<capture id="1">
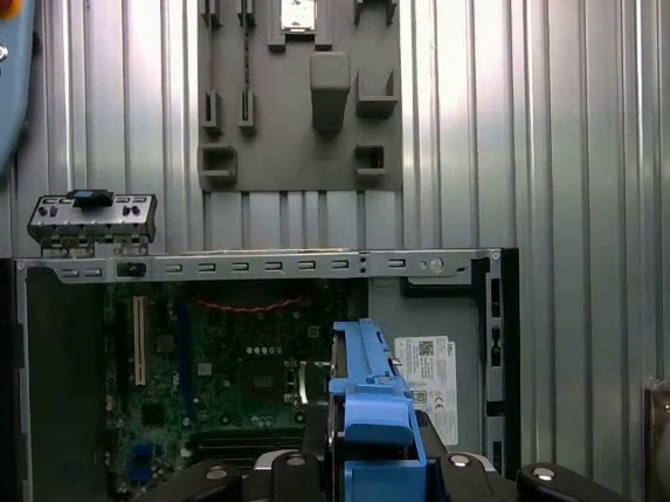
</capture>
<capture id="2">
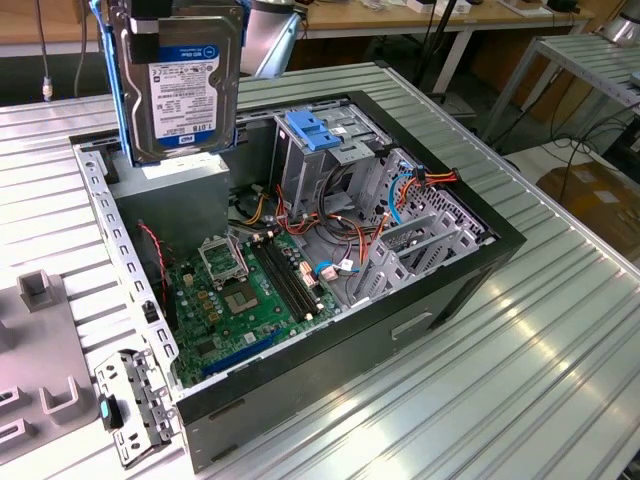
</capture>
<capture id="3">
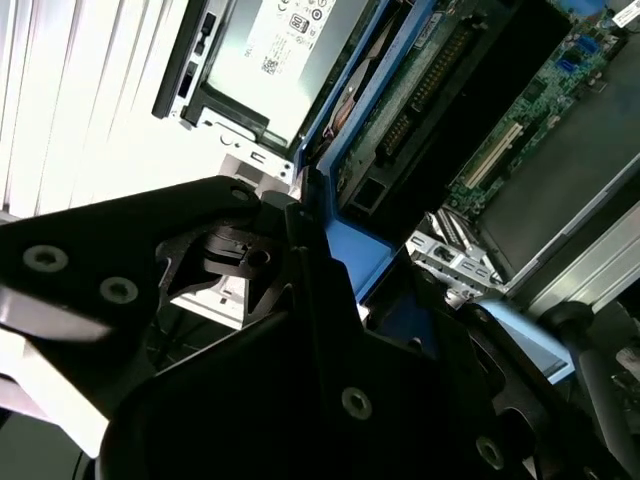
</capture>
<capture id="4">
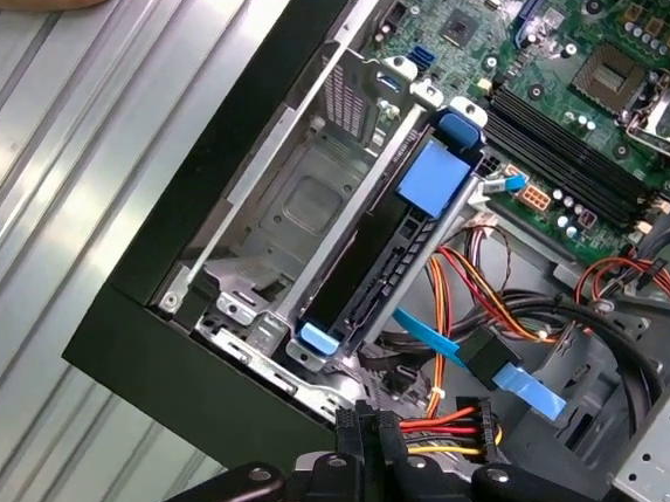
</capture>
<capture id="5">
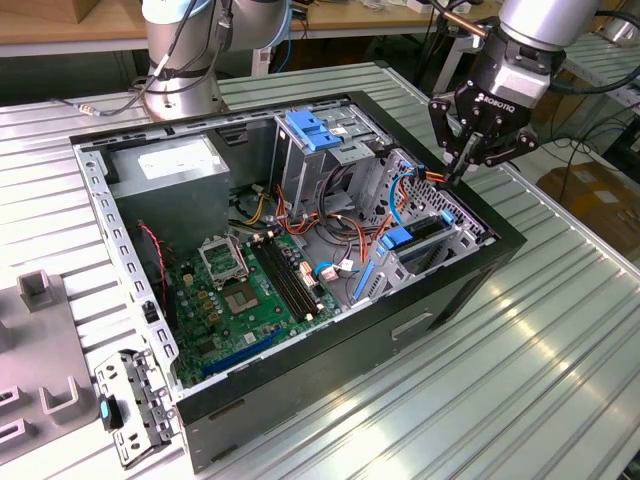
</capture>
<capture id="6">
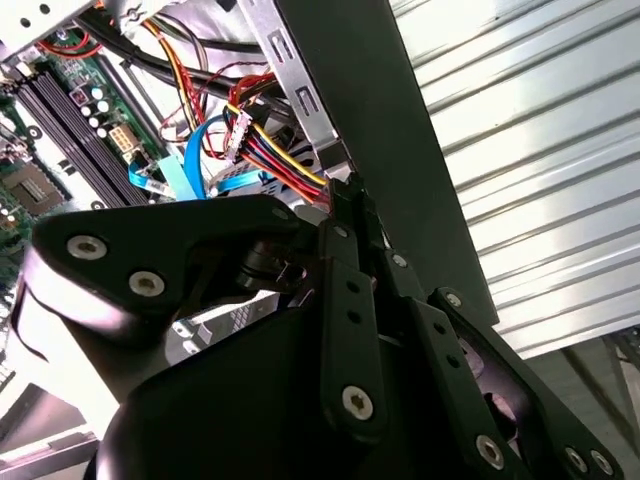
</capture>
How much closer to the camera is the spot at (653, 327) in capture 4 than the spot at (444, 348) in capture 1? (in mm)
52mm

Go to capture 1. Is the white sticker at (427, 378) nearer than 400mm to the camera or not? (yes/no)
Yes

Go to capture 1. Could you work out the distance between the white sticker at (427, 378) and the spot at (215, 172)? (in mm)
Approx. 263mm

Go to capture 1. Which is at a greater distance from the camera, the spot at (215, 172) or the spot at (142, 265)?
The spot at (215, 172)

